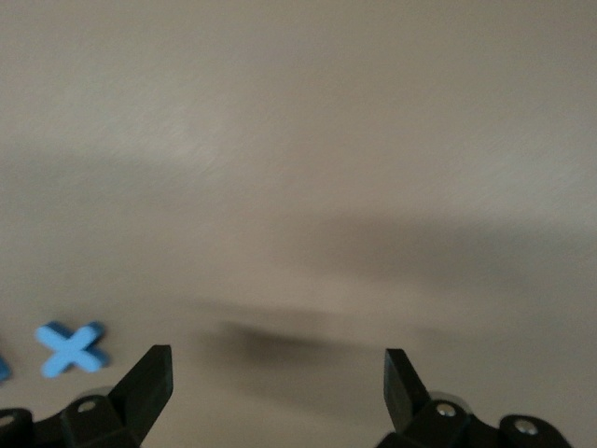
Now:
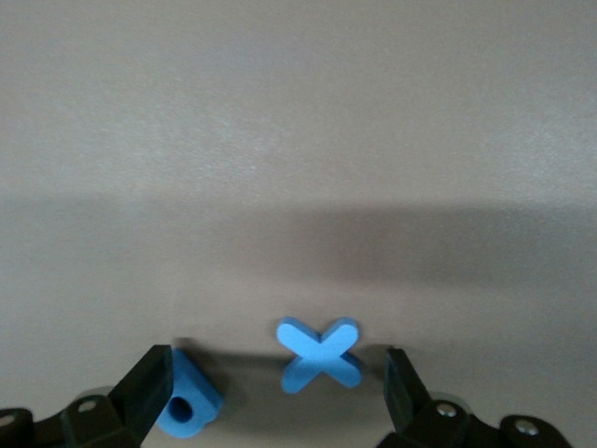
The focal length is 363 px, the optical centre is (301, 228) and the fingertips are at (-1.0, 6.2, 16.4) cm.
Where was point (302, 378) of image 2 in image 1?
[56, 366]
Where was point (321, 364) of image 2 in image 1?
[69, 355]
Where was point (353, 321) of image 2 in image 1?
[99, 324]
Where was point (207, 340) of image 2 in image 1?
out of view
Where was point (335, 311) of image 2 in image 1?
[88, 316]
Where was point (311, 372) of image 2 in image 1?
[62, 361]
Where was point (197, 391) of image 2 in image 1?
out of view
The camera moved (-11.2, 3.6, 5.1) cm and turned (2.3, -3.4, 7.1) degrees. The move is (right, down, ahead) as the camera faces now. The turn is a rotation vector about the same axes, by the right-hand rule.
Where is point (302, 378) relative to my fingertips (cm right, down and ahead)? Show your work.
Match in image 1: (56, 366)
Lens distortion: small
With the camera's turn undone = (56, 366) rotated by (-2.3, 3.4, -7.1) degrees = (101, 405)
Shift in x = 101 - 302 = -201 px
Pixels from centre = 101 - 301 = -200 px
Depth = (focal length * move right - pixels from centre * move ahead) / shift = (363 * (-11.2) - (-200) * 5.1) / (-201) = (-4065.6 - (-1020)) / (-201) = -3045.6 / (-201) = 15.2 cm
Right of the camera = (x - centre x) * depth / focal length = (302 - 301) * 15.2 / 363 = 0.0 cm
Down from the camera = (y - centre y) * depth / focal length = (378 - 228) * 15.2 / 363 = 6.3 cm
Offset = (right, down, depth) - fingertips = (0.0, 6.3, 15.2) - (-1.0, 6.2, 16.4) = (1.0, 0.1, -1.2) cm
Would the fingertips close on that exact spot? yes
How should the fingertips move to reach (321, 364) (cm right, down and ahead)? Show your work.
Match in image 1: (69, 355)
Lens distortion: small
With the camera's turn undone = (69, 355) rotated by (-2.3, 3.4, -7.1) degrees = (113, 393)
Shift in x = 113 - 321 = -208 px
Pixels from centre = 113 - 301 = -188 px
Depth = (focal length * move right - pixels from centre * move ahead) / shift = (363 * (-11.2) - (-188) * 5.1) / (-208) = (-4065.6 - (-958.8)) / (-208) = -3106.8 / (-208) = 14.9 cm
Right of the camera = (x - centre x) * depth / focal length = (321 - 301) * 14.9 / 363 = 0.8 cm
Down from the camera = (y - centre y) * depth / focal length = (364 - 228) * 14.9 / 363 = 5.6 cm
Offset = (right, down, depth) - fingertips = (0.8, 5.6, 14.9) - (-1.0, 6.2, 16.4) = (1.8, -0.6, -1.5) cm
Would the fingertips close on that exact spot? yes
